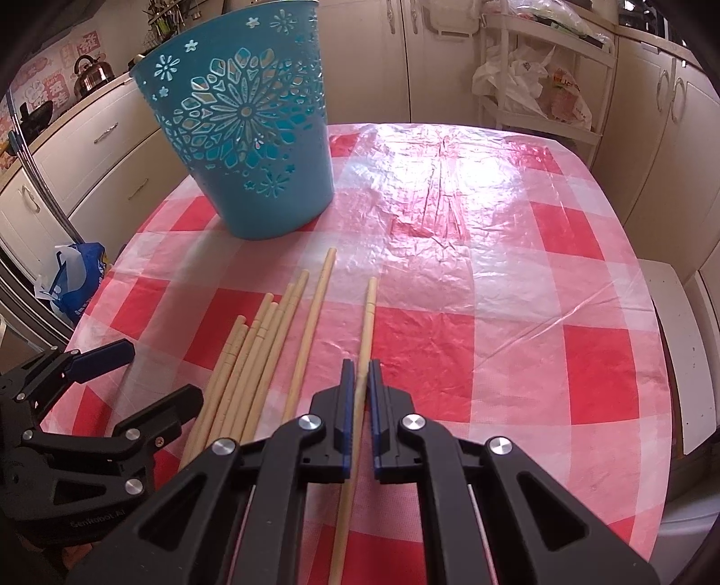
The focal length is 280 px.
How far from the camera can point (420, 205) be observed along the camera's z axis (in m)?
0.194

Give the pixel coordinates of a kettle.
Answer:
[92, 71]

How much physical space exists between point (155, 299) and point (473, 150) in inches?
12.66

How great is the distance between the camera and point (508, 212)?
180 mm

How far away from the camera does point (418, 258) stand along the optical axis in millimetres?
166

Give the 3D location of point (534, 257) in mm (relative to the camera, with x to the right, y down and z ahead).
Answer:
(113, -29, 154)

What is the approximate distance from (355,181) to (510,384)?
196 mm

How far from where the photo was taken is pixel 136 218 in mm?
903

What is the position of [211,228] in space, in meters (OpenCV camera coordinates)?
(-0.134, -0.065, 0.215)

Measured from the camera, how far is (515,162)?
0.709 feet

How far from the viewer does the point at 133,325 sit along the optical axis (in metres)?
0.165

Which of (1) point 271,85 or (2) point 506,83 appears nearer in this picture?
(1) point 271,85

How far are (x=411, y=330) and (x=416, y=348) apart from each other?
10 millimetres

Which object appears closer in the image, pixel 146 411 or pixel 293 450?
pixel 293 450

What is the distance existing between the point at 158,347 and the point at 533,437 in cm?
22.9

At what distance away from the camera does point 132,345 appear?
147 millimetres

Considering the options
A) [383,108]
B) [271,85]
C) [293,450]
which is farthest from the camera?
[383,108]

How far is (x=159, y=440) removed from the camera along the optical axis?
0.082 meters

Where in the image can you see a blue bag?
(77, 274)
